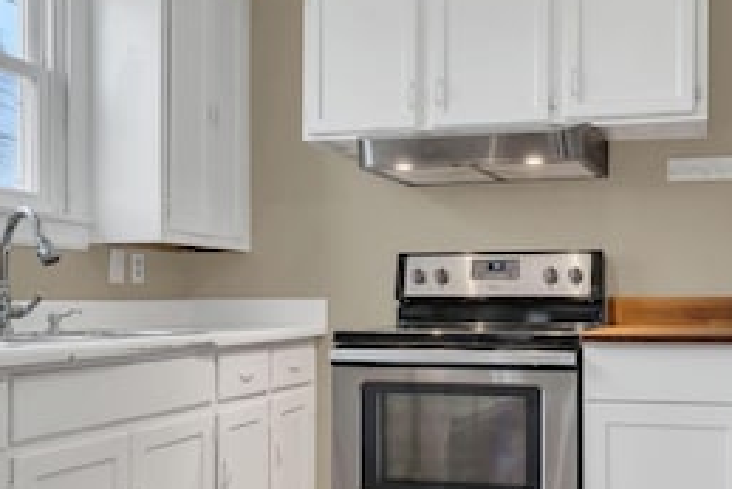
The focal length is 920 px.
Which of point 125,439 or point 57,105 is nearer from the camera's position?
point 125,439

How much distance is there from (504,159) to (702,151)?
28.2 inches

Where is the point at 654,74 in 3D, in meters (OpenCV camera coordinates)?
(0.89, -0.52, 2.78)

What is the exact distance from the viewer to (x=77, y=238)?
3.19m

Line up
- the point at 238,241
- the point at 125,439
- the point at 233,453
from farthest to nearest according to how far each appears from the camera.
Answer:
the point at 238,241
the point at 233,453
the point at 125,439

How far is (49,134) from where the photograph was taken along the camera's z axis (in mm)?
3147

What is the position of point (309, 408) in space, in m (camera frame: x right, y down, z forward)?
(-0.21, 0.62, 3.49)

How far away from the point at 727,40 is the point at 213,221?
1.92 metres

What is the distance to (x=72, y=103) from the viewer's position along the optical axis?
3.22 metres

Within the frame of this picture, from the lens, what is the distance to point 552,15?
292cm

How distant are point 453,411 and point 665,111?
1116 mm

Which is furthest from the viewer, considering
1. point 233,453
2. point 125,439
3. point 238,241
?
point 238,241

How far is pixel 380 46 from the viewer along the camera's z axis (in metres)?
3.13

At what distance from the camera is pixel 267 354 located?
3.18 m

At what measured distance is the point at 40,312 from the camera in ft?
9.87

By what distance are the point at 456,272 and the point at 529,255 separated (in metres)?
0.28

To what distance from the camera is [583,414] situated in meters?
2.53

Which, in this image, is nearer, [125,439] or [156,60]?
[125,439]

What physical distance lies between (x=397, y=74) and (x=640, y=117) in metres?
0.81

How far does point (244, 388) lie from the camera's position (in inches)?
119

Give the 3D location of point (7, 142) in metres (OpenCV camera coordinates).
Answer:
(-1.11, -0.31, 3.02)

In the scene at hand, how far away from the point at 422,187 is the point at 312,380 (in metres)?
0.84

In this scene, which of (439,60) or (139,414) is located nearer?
(139,414)
